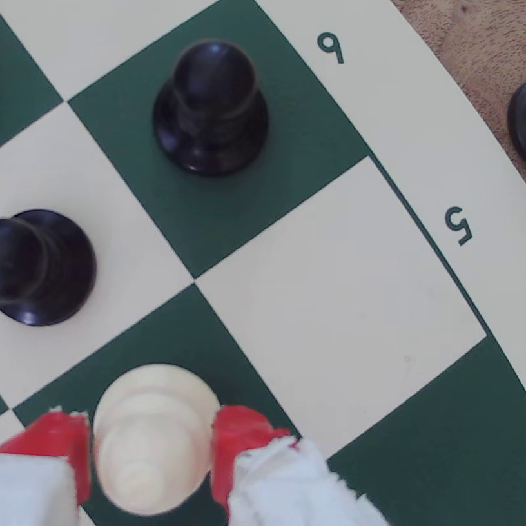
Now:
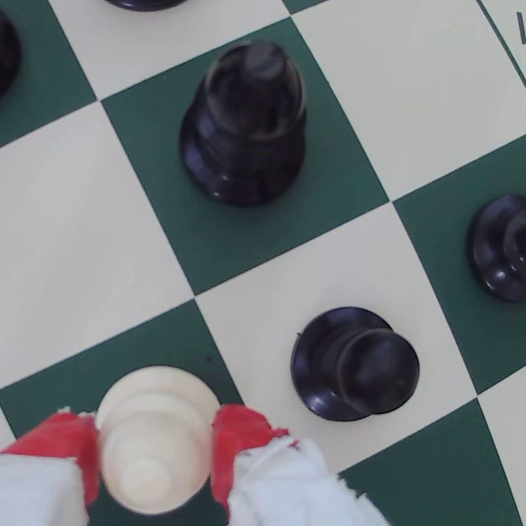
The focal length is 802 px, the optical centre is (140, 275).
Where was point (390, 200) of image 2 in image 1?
[65, 100]
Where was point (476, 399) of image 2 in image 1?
[193, 284]
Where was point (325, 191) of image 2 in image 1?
[0, 107]
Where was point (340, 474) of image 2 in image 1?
[58, 380]
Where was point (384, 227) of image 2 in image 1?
[62, 129]
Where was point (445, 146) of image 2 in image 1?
[121, 35]
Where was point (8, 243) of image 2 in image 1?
out of view
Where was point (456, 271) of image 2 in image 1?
[147, 155]
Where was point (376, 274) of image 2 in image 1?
[59, 174]
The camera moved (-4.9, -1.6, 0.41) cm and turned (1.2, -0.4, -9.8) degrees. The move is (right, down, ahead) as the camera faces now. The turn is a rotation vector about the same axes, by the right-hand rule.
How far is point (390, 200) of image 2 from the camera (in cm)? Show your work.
In image 1: (65, 100)
Lens distortion: too large to triangulate
Depth ≈ 12.9 cm
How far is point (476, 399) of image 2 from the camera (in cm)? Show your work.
In image 1: (193, 284)
Lens distortion: too large to triangulate
Depth ≈ 12.6 cm
